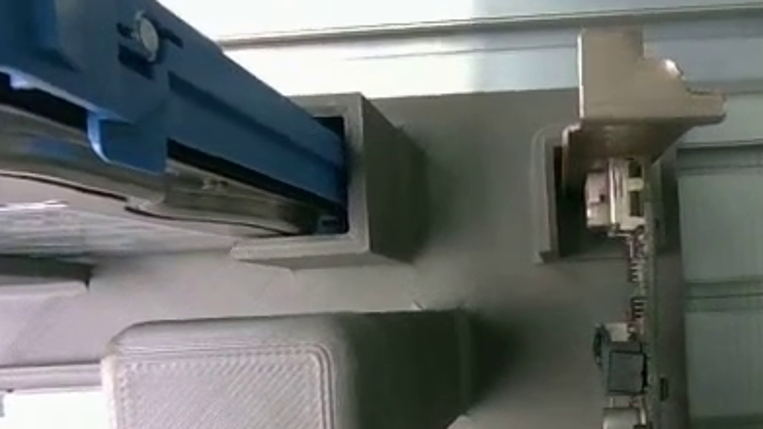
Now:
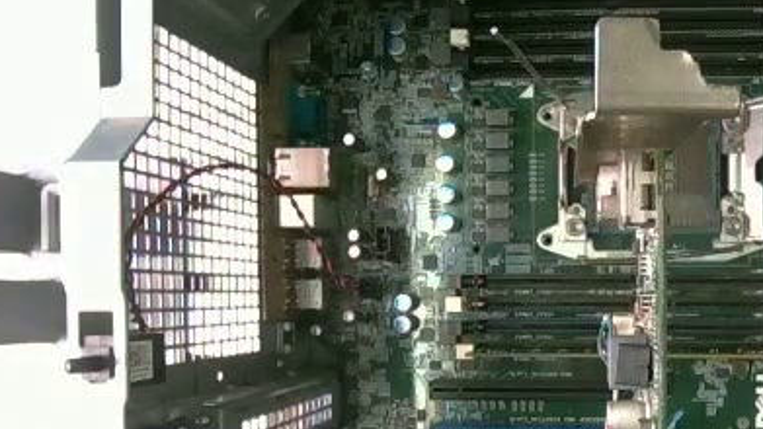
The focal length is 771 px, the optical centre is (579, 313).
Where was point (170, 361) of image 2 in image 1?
out of view
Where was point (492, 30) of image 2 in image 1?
out of view
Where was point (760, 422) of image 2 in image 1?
out of view
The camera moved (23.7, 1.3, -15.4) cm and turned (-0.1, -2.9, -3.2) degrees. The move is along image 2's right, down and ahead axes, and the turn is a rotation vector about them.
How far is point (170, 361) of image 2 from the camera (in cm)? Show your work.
Same point in image 1: out of view, so can't triangulate
Depth by eye ≈ 24.7 cm
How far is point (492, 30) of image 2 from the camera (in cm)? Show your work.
Same point in image 1: out of view, so can't triangulate
Depth by eye ≈ 34.2 cm
